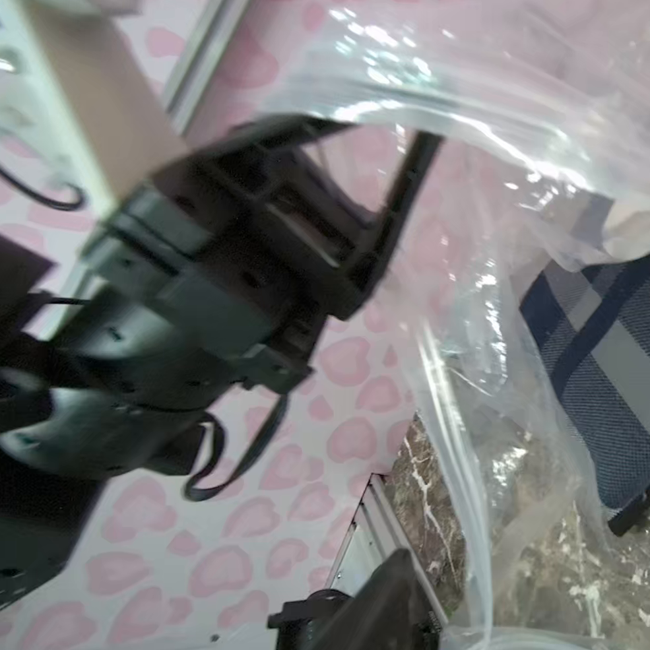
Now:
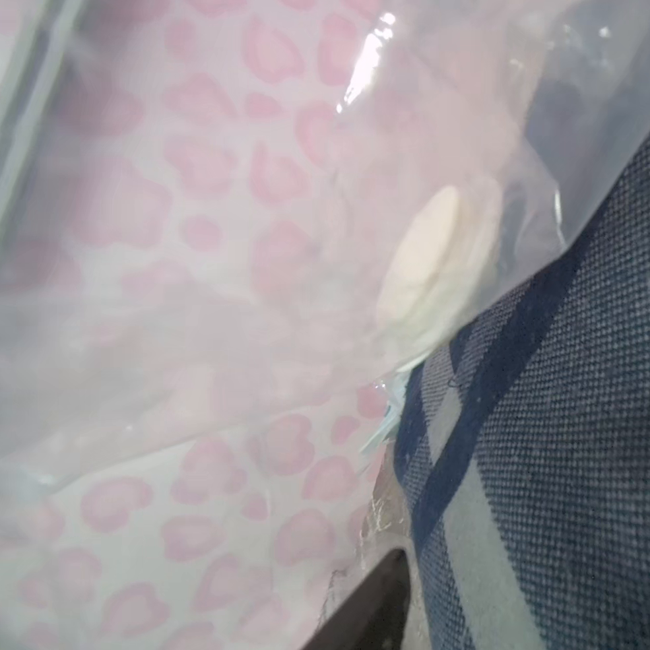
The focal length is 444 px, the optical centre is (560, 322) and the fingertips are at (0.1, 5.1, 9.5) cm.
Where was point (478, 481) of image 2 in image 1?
[623, 330]
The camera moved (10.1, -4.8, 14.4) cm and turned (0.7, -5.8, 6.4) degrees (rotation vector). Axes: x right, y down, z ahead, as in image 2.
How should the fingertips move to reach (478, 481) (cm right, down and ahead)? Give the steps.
In image 1: (623, 330)
Lens distortion: small
With the camera's turn undone = (623, 330) rotated by (-0.7, 5.8, -6.4) degrees = (670, 326)
Shift in x = 670 - 478 = 192 px
Pixels from centre = 670 - 560 = 110 px
Depth = (focal length * move right - pixels from centre * move ahead) / shift = (444 * 10.1 - 110 * 14.4) / 192 = (4484.4 - 1584) / 192 = 2900.4 / 192 = 15.1 cm
Right of the camera ≈ -2.8 cm
Down from the camera ≈ 5.0 cm
From the fingertips = (right, down, depth) - fingertips = (-2.8, 5.0, 15.1) - (0.1, 5.1, 9.5) = (-2.9, -0.1, 5.6) cm
Is that point where the fingertips would close? no
